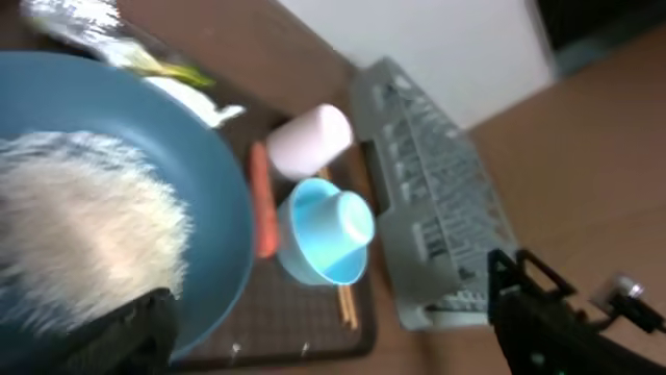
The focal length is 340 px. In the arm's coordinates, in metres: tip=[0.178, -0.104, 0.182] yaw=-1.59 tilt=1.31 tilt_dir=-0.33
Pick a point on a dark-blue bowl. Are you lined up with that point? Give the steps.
Dark-blue bowl: pixel (66, 94)
Spot straight below the gripper: below the picture
Offset right in the picture ≈ -0.093 m
Offset up in the picture ≈ 0.158 m
Picture right, in the arm's axes = (cos(yaw), sin(yaw)) = (cos(-1.59), sin(-1.59)) = (-0.019, -1.000)
Picture up, in the arm's axes = (-sin(yaw), cos(yaw)) = (1.000, -0.019)
Move = offset right × picture right + offset up × picture up = -0.093 × (-0.019, -1.000) + 0.158 × (1.000, -0.019) = (0.160, 0.090) m
New position = tip + move = (0.178, -0.104) + (0.160, 0.090) = (0.338, -0.014) m
Length of the move = √(0.160² + 0.090²) = 0.184 m
Lined up (within 0.02 m)? 0.184 ≥ 0.02, so no
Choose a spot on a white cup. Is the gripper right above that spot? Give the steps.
White cup: pixel (313, 139)
Spot straight below the gripper: below the picture
Offset right in the picture ≈ 0.102 m
Offset up in the picture ≈ 0.254 m
Picture right, in the arm's axes = (cos(yaw), sin(yaw)) = (cos(-1.59), sin(-1.59)) = (-0.019, -1.000)
Picture up, in the arm's axes = (-sin(yaw), cos(yaw)) = (1.000, -0.019)
Move = offset right × picture right + offset up × picture up = 0.102 × (-0.019, -1.000) + 0.254 × (1.000, -0.019) = (0.252, -0.107) m
New position = tip + move = (0.178, -0.104) + (0.252, -0.107) = (0.430, -0.211) m
Length of the move = √(0.252² + (-0.107)²) = 0.274 m
Lined up (within 0.02 m)? 0.274 ≥ 0.02, so no
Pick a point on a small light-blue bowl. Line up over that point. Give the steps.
Small light-blue bowl: pixel (299, 245)
Spot straight below the gripper: below the picture
Offset right in the picture ≈ 0.112 m
Offset up in the picture ≈ 0.128 m
Picture right, in the arm's axes = (cos(yaw), sin(yaw)) = (cos(-1.59), sin(-1.59)) = (-0.019, -1.000)
Picture up, in the arm's axes = (-sin(yaw), cos(yaw)) = (1.000, -0.019)
Move = offset right × picture right + offset up × picture up = 0.112 × (-0.019, -1.000) + 0.128 × (1.000, -0.019) = (0.126, -0.114) m
New position = tip + move = (0.178, -0.104) + (0.126, -0.114) = (0.304, -0.218) m
Length of the move = √(0.126² + (-0.114)²) = 0.170 m
Lined up before moving (within 0.02 m)? 0.170 ≥ 0.02, so no
